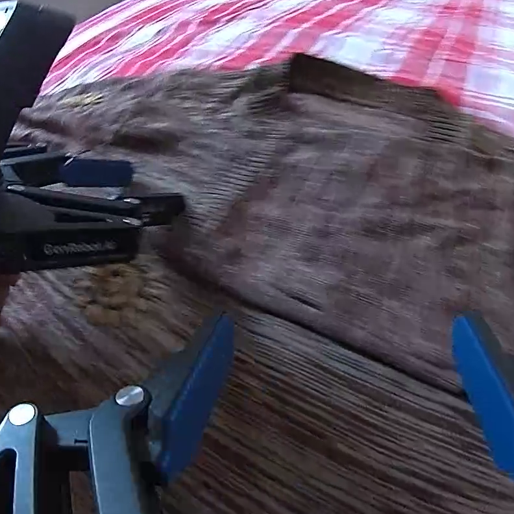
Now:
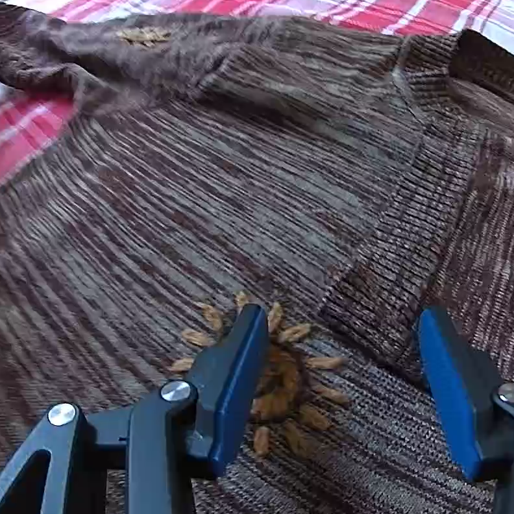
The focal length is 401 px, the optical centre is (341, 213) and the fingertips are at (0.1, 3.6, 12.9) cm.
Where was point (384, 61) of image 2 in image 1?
[236, 91]
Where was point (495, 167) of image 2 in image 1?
[291, 150]
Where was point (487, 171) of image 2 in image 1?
[283, 154]
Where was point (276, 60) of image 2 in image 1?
[157, 106]
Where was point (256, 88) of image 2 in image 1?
[141, 128]
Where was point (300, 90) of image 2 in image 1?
[169, 124]
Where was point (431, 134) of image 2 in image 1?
[249, 137]
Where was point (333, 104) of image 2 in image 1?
[189, 130]
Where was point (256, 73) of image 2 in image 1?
[143, 118]
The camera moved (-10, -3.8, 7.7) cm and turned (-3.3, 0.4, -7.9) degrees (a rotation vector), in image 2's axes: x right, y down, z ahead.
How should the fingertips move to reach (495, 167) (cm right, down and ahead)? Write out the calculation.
In image 1: (291, 150)
Lens distortion: small
With the camera's turn undone = (291, 150) rotated by (3.3, -0.4, 7.9) degrees = (298, 120)
Shift in x = 298 - 495 = -197 px
Pixels from centre = 298 - 341 = -43 px
Depth = (focal length × move right - pixels from centre × move ahead) / shift = (401 × (-10) - (-43) × 7.7) / (-197) = (-4010 - (-331.1)) / (-197) = -3678.9 / (-197) = 18.7 cm
Right of the camera ≈ 7.6 cm
Down from the camera ≈ -2.3 cm
From the fingertips = (right, down, depth) - fingertips = (7.6, -2.3, 18.7) - (0.1, 3.6, 12.9) = (7.5, -5.9, 5.8) cm
Between the fingers? no
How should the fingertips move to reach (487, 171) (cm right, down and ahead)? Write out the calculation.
In image 1: (283, 154)
Lens distortion: small
With the camera's turn undone = (283, 154) rotated by (3.3, -0.4, 7.9) degrees = (290, 122)
Shift in x = 290 - 487 = -197 px
Pixels from centre = 290 - 341 = -51 px
Depth = (focal length × move right - pixels from centre × move ahead) / shift = (401 × (-10) - (-51) × 7.7) / (-197) = (-4010 - (-392.7)) / (-197) = -3617.3 / (-197) = 18.4 cm
Right of the camera ≈ 7.1 cm
Down from the camera ≈ -2.1 cm
From the fingertips = (right, down, depth) - fingertips = (7.1, -2.1, 18.4) - (0.1, 3.6, 12.9) = (7.0, -5.7, 5.5) cm
Between the fingers? no
